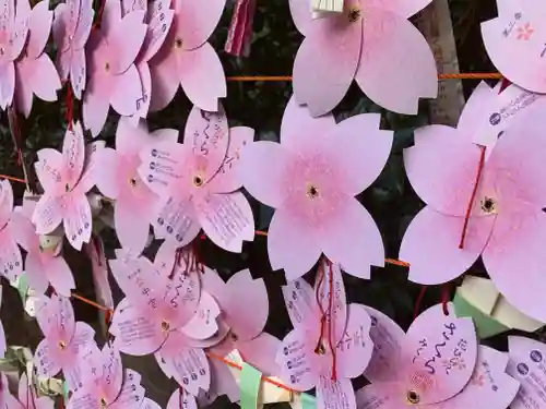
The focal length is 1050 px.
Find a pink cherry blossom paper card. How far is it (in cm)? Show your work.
Position in the image: (319, 191)
Endpoints: (293, 97), (315, 263)
Apparent size = √((315 - 293)² + (263 - 97)²) = 167 px
Physical size ≈ 12.2 cm
Depth = focal length · physical size / apparent size = 1050 · 12.2 / 167 = 76.7 cm
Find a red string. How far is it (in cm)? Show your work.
Position in the image: (331, 322)
Endpoints: (329, 260), (334, 381)
Apparent size = √((334 - 329)² + (381 - 260)²) = 121 px
Physical size ≈ 9.0 cm
Depth = focal length · physical size / apparent size = 1050 · 9.0 / 121 = 78.1 cm
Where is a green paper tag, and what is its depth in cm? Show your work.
Position in the image: (478, 319)
Endpoints: (453, 299), (501, 333)
Apparent size = √((501 - 453)² + (333 - 299)²) = 59 px
Physical size ≈ 4.0 cm
Depth = focal length · physical size / apparent size = 1050 · 4.0 / 59 = 71.2 cm
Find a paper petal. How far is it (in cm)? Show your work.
Position in the image: (391, 56)
Endpoints: (376, 9), (413, 113)
Apparent size = √((413 - 376)² + (113 - 9)²) = 110 px
Physical size ≈ 7.5 cm
Depth = focal length · physical size / apparent size = 1050 · 7.5 / 110 = 71.6 cm
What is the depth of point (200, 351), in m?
0.881
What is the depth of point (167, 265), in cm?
89.8
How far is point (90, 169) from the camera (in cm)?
95.0
